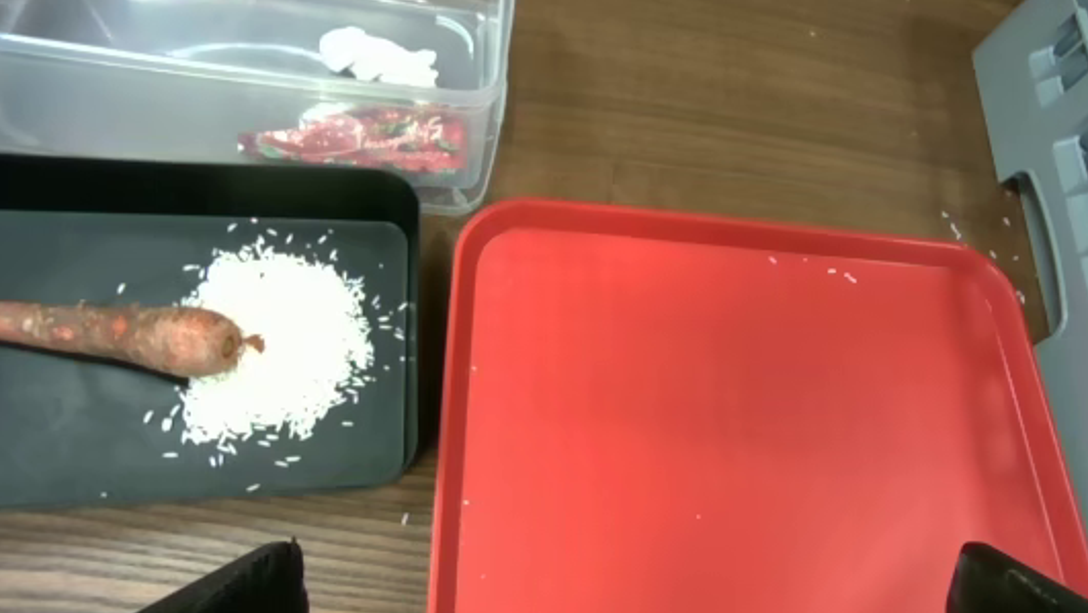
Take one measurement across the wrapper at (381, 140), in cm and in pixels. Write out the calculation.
Physical size ≈ 12.4 cm
Endpoints: (240, 140), (466, 140)
Size in the image = 466 - 240 = 226 px
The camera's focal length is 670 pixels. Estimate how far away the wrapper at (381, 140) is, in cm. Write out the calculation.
Depth = focal length * physical size / size in the image = 670 * 12.4 / 226 = 36.8 cm
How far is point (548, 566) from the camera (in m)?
0.360
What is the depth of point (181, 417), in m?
0.347
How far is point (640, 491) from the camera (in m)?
0.387
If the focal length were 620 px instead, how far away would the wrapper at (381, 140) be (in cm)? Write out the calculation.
Depth = focal length * physical size / size in the image = 620 * 12.4 / 226 = 34.0 cm
